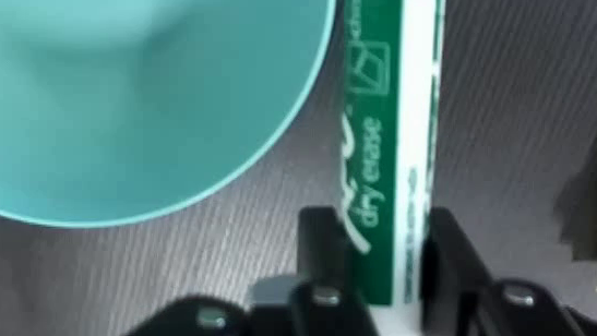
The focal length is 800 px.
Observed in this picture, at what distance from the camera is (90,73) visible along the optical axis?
32.6 centimetres

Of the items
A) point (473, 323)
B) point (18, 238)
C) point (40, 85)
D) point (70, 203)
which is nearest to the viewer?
point (473, 323)

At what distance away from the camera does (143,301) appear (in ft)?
1.273

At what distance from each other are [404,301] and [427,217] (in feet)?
0.055

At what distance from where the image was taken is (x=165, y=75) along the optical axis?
1.067ft

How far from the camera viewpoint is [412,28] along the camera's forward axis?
0.141 m

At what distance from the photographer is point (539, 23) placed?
1.150 feet

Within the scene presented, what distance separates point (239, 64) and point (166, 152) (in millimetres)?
44

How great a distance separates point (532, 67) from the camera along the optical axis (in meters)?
0.359

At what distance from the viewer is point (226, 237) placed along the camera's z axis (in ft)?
1.239

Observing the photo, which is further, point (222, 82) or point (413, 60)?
point (222, 82)

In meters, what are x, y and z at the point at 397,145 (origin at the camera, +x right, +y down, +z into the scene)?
(0.018, -0.004, 0.146)

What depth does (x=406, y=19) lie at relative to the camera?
5.55 inches

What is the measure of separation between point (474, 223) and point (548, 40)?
0.301 feet

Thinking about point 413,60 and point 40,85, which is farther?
point 40,85

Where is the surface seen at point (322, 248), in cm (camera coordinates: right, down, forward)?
(0.4, 1.5, 14.8)

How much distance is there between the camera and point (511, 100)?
365 millimetres

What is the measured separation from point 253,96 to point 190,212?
9.3 centimetres

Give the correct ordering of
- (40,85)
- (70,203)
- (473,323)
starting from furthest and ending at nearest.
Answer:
1. (40,85)
2. (70,203)
3. (473,323)

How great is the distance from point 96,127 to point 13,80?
38 millimetres

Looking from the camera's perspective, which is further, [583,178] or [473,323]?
[583,178]

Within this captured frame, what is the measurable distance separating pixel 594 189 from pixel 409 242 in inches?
10.56

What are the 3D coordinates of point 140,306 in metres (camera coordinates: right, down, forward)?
(-0.078, 0.068, 0.389)
